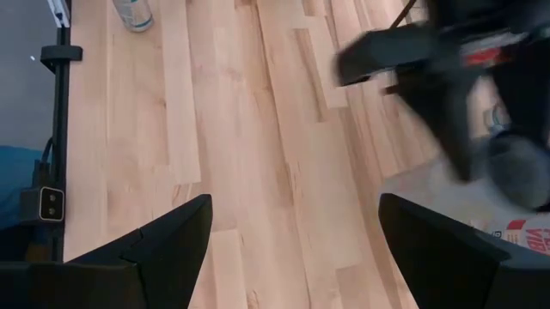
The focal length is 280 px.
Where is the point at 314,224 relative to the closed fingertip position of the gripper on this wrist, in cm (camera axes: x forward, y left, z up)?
(33.1, -5.7, -8.9)

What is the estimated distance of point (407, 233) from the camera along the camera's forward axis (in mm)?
88

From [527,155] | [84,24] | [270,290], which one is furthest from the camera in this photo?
[84,24]

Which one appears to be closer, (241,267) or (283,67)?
(241,267)

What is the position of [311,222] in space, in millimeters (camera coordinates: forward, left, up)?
(440, -62, -105)

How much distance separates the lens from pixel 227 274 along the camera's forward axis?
40.2 centimetres

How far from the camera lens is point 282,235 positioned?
0.428 meters

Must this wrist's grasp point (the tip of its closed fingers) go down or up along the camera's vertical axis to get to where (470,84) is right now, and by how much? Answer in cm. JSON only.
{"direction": "up", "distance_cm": 5.8}

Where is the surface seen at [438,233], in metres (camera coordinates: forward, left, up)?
(0.074, -0.045, -0.021)

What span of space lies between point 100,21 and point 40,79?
0.460 ft

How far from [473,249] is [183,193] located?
407 mm

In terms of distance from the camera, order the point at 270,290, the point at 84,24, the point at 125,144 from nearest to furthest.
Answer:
the point at 270,290
the point at 125,144
the point at 84,24

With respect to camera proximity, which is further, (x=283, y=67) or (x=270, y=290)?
(x=283, y=67)

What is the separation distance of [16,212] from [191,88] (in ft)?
0.964

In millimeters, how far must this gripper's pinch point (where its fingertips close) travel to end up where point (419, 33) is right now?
106

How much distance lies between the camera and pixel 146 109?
455 millimetres

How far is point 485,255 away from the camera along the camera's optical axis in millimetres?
60

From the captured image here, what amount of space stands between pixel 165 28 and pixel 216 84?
0.479 feet

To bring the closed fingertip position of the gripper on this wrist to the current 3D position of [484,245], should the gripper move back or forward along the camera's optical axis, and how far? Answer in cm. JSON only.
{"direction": "back", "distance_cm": 4.5}

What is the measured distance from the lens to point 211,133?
45.9 cm

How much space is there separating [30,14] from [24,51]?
75 millimetres

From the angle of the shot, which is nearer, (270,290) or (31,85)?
(270,290)

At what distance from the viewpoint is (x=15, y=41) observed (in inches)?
18.00

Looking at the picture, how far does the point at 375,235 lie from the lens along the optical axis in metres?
0.448

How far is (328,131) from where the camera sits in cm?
48.9

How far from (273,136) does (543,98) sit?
0.343m

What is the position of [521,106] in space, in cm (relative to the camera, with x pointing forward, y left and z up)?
(18.4, -16.7, 3.3)
